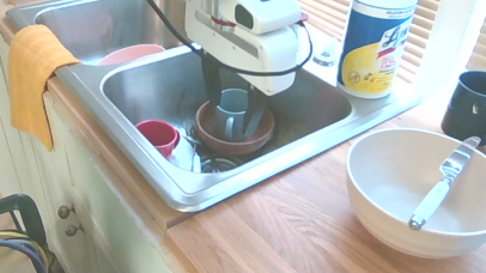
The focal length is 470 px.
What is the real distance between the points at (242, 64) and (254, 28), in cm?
7.7
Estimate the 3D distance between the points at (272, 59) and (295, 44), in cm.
3.5
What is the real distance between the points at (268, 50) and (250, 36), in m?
0.03
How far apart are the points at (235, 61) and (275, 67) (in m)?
0.08
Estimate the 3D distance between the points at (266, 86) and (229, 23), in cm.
9.0
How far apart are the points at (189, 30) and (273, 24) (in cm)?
19.0
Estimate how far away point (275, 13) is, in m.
0.52
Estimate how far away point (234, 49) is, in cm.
59.6
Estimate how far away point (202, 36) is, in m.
0.65
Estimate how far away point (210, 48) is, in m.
0.65
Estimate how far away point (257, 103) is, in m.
0.62
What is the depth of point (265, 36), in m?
0.53
